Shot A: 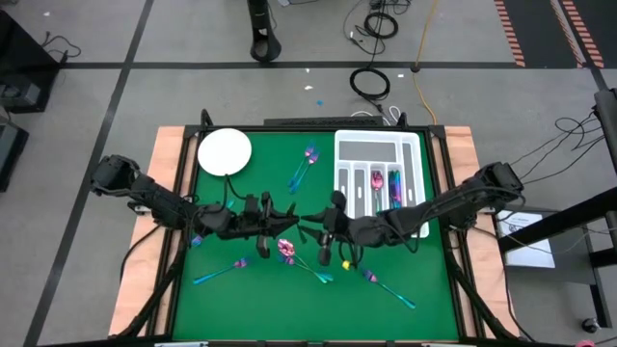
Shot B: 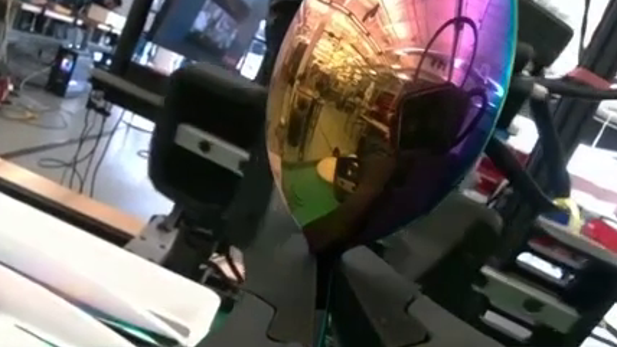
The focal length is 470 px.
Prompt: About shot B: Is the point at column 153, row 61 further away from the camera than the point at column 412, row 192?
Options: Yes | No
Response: Yes

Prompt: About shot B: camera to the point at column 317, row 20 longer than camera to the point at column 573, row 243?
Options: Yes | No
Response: No

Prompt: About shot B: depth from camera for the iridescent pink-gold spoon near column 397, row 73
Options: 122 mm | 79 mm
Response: 79 mm

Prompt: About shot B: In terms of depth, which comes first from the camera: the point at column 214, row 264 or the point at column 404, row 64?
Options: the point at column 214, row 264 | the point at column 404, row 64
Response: the point at column 404, row 64

